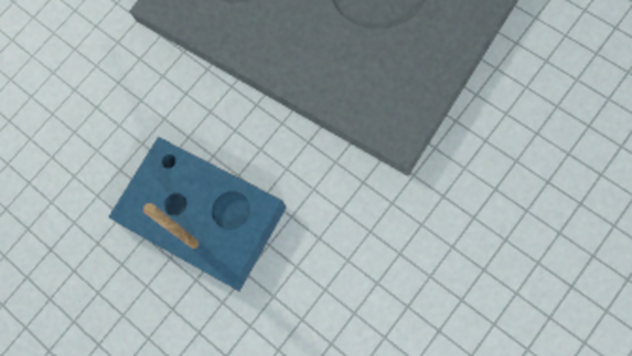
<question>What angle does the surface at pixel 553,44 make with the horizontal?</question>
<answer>0°</answer>
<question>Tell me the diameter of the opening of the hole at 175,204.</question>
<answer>1.2 centimeters</answer>
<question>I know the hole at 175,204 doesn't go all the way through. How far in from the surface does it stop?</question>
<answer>0.8 centimeters</answer>
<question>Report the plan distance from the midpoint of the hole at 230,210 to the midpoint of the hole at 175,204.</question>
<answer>2.9 centimeters</answer>
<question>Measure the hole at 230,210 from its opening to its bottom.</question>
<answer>0.6 centimeters</answer>
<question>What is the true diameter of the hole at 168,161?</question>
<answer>0.8 centimeters</answer>
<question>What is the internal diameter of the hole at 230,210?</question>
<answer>2.0 centimeters</answer>
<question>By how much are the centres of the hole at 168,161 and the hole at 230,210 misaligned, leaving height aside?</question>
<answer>4.3 centimeters</answer>
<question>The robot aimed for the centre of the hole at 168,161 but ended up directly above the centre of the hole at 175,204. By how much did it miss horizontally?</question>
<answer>2.4 centimeters</answer>
